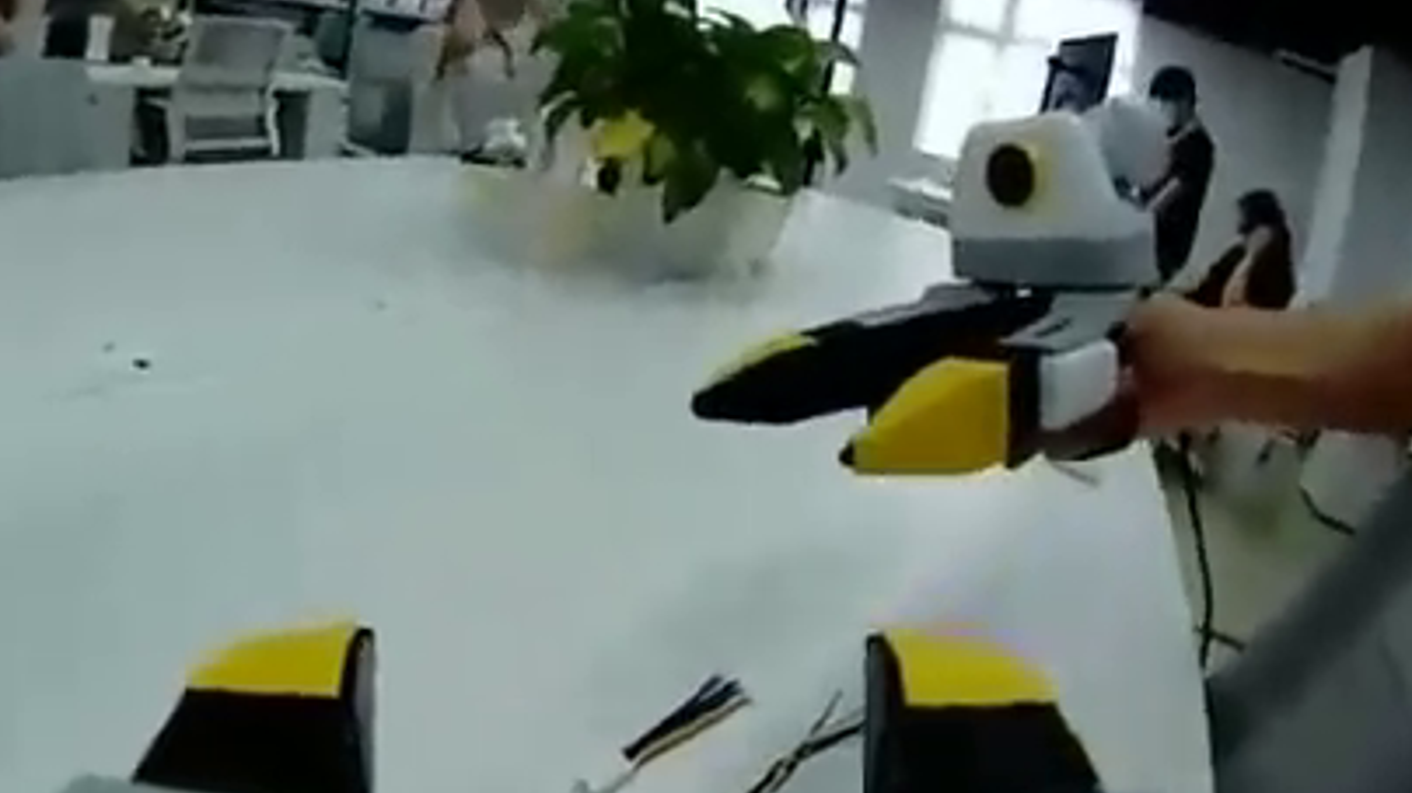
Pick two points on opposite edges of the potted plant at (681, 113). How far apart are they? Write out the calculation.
Physical span ≈ 26.1 cm
Opposite edges: (598, 195), (774, 25)
Apparent span = √((774 - 598)² + (195 - 25)²) = 245 px
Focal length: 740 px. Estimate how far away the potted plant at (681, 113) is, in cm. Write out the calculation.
Depth = focal length · physical span / apparent span = 740 · 26.1 / 245 = 78.8 cm
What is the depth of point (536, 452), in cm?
39.3
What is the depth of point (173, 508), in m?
0.27
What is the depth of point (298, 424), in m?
0.36
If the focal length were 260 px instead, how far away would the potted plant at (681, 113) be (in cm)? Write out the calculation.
Depth = focal length · physical span / apparent span = 260 · 26.1 / 245 = 27.7 cm
